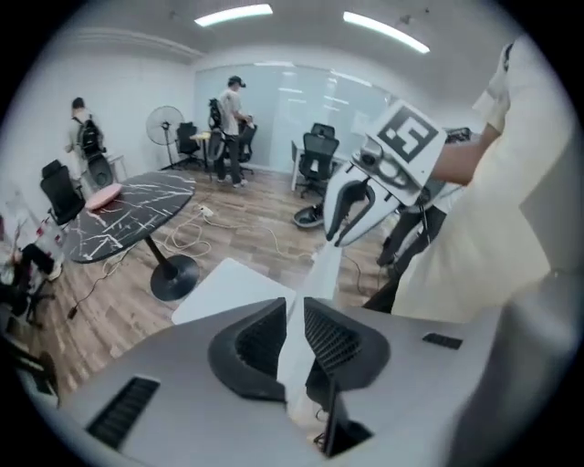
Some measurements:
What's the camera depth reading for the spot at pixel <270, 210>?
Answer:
~1.79 meters
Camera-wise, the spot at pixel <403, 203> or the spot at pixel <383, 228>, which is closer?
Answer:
the spot at pixel <403, 203>
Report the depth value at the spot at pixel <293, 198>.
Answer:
~2.15 meters
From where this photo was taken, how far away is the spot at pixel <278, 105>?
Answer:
~2.16 meters
